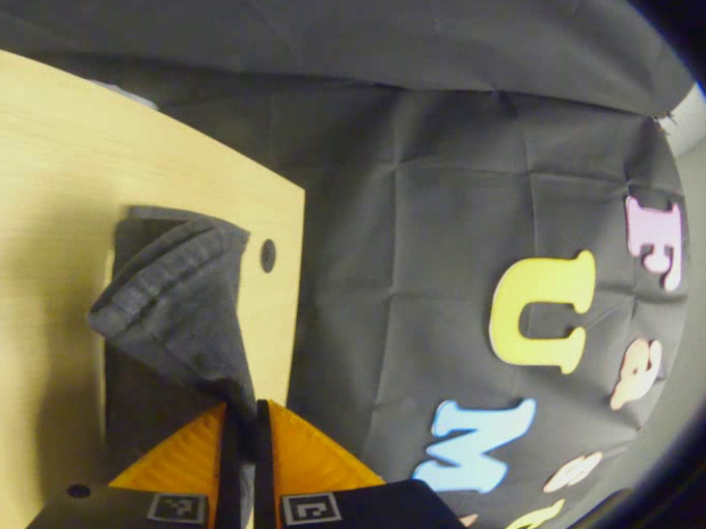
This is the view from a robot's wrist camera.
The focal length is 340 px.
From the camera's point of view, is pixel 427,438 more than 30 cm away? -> yes
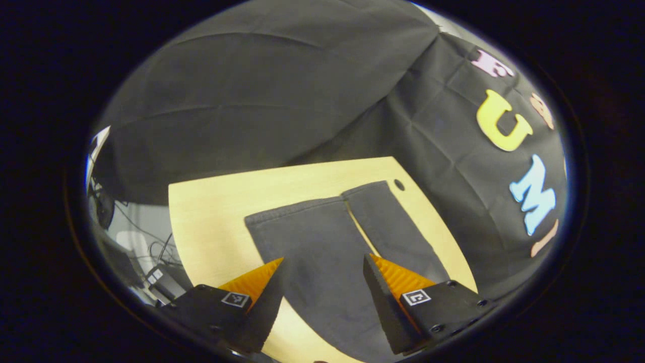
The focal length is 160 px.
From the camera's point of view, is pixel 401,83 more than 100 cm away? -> no
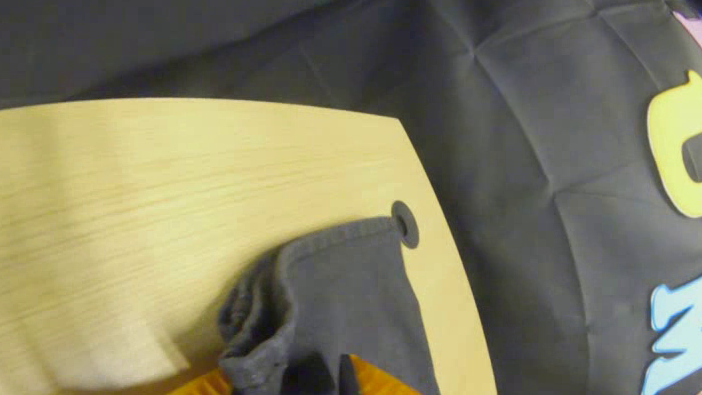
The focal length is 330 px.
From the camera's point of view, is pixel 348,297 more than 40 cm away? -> no
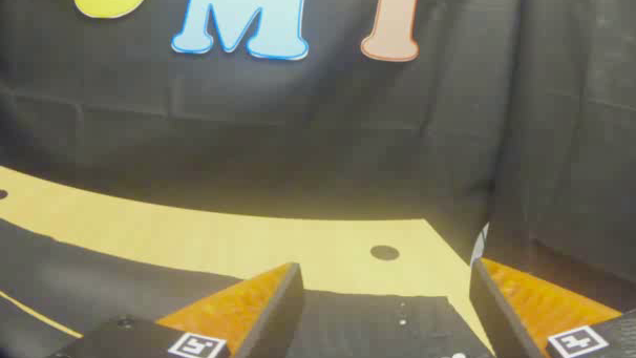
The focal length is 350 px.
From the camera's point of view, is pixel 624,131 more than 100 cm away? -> no
